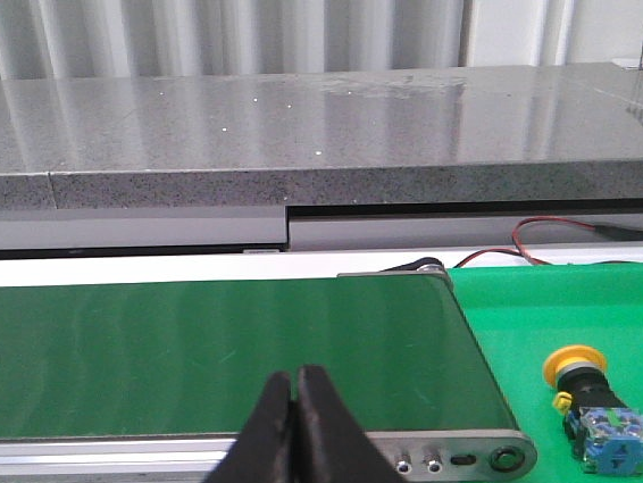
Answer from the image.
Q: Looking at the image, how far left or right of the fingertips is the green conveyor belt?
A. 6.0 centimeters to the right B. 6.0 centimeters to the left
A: B
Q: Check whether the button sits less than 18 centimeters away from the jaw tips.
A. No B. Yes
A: A
